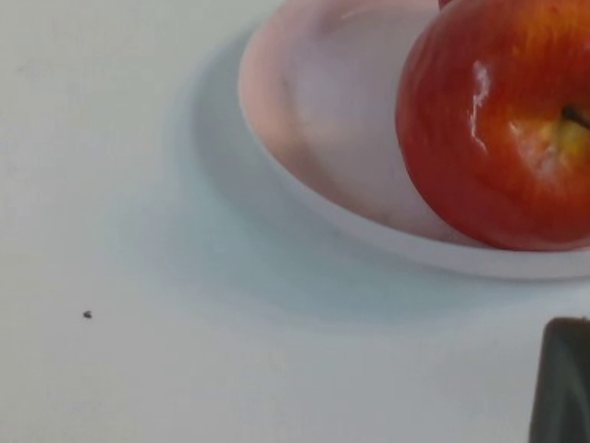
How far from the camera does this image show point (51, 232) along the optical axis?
305 millimetres

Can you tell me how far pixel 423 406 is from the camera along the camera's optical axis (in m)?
0.253

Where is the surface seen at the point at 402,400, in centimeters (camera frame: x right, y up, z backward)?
(2.9, -4.8, -25.4)

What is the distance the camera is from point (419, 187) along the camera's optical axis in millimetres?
276

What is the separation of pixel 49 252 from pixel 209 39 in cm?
13.2

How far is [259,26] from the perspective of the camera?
39.5cm

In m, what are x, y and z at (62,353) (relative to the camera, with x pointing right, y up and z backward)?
(-0.068, -0.038, -0.269)

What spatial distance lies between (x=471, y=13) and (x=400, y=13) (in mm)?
138

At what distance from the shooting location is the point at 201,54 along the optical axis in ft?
1.247

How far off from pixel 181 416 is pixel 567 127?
0.421 feet

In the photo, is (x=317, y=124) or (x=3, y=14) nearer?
(x=317, y=124)

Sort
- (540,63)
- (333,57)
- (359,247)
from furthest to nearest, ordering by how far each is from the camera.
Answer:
(333,57)
(359,247)
(540,63)

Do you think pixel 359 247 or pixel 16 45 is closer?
pixel 359 247

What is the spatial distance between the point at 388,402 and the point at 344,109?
12.9 centimetres

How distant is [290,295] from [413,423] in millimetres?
56

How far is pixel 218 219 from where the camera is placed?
0.308 meters

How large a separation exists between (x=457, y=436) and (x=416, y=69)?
3.99 inches

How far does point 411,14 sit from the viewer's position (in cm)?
39.1

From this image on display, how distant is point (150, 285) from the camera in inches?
11.29

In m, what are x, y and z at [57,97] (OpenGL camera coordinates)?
(-0.093, 0.049, -0.361)

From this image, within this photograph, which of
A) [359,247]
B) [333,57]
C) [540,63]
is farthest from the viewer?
[333,57]

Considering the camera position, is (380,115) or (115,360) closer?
(115,360)

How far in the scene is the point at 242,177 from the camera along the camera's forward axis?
1.061 ft
